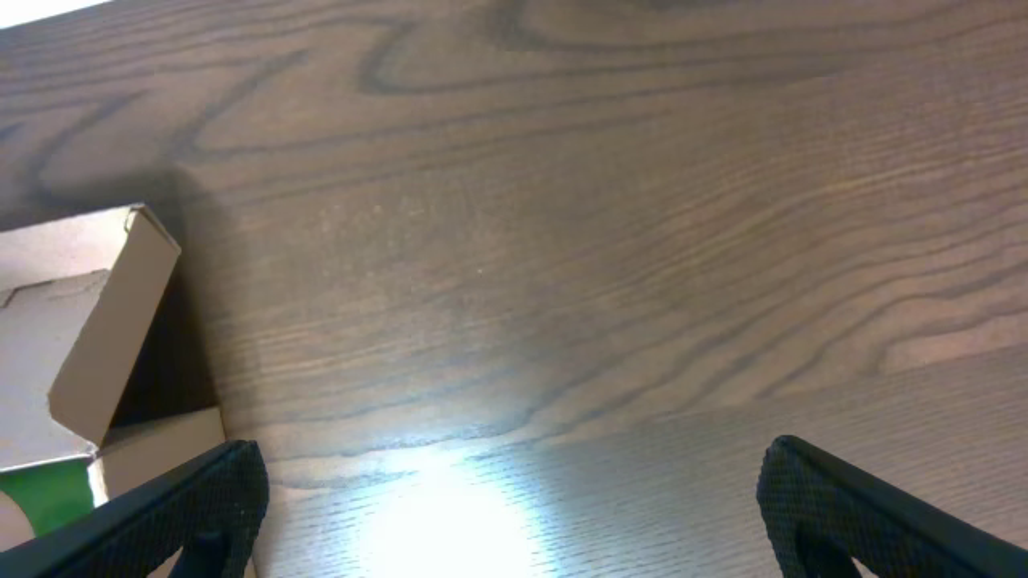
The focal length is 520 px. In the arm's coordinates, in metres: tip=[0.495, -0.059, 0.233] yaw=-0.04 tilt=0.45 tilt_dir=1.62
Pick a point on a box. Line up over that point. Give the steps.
Box: pixel (87, 264)
Spot straight below the gripper: (526, 347)
Offset right in the picture ~ -0.281 m
Offset up in the picture ~ 0.051 m
Picture right, in the arm's axes = (cos(yaw), sin(yaw)) = (cos(-0.04), sin(-0.04)) = (0.999, -0.040)
Picture up, in the arm's axes = (-sin(yaw), cos(yaw)) = (0.040, 0.999)
Move = offset right * picture right + offset up * picture up = -0.281 * (0.999, -0.040) + 0.051 * (0.040, 0.999) = (-0.279, 0.062) m
Goal = tip + move = (0.495, -0.059) + (-0.279, 0.062) = (0.216, 0.003) m
Distance to move = sqrt((-0.279)**2 + 0.062**2) = 0.286 m
Lined up already (within 0.02 m)? 0.286 >= 0.02, so no
